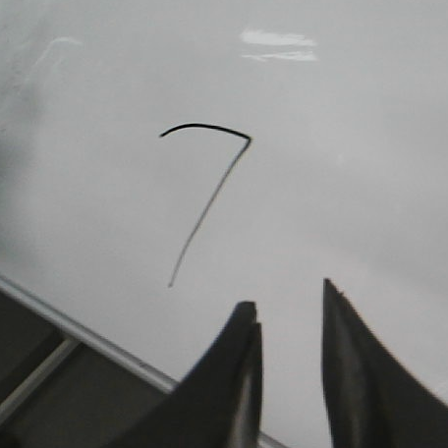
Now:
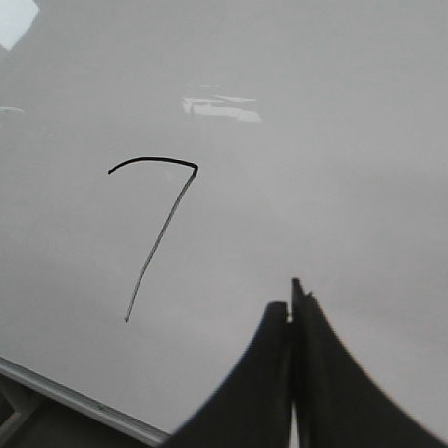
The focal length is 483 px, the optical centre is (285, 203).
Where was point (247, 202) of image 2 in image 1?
[300, 182]
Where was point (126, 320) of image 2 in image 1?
[170, 286]
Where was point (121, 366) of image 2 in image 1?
[163, 329]
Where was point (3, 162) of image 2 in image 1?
[56, 114]
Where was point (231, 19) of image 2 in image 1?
out of view
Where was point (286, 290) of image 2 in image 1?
[334, 278]
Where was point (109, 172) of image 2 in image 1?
[161, 135]
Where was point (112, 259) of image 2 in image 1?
[159, 224]
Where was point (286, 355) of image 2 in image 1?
on the gripper
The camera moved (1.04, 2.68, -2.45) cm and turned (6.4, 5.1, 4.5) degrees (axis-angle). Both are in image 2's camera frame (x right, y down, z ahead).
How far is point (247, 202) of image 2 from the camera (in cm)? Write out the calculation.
Match in image 1: (300, 182)
Lens distortion: small
Without the rotation = (300, 182) rotated by (-6.4, -5.1, -4.5) degrees = (257, 237)
Disparity in y = 237 - 202 = 35 px
Pixels from centre = 237 - 203 = 34 px
Depth = (focal length * move down - pixels from centre * move ahead) / disparity = (483 * 2.68 - 34 * (-2.45)) / 35 = (1294.44 - (-83.3)) / 35 = 1377.74 / 35 = 39.4 cm
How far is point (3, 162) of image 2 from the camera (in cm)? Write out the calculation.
Match in image 1: (56, 114)
Lens distortion: small
Without the rotation = (56, 114) rotated by (-6.4, -5.1, -4.5) degrees = (0, 186)
Disparity in y = 186 - 162 = 24 px
Pixels from centre = 186 - 203 = -17 px
Depth = (focal length * move down - pixels from centre * move ahead) / disparity = (483 * 2.68 - (-17) * (-2.45)) / 24 = (1294.44 - 41.65) / 24 = 1252.79 / 24 = 52.2 cm
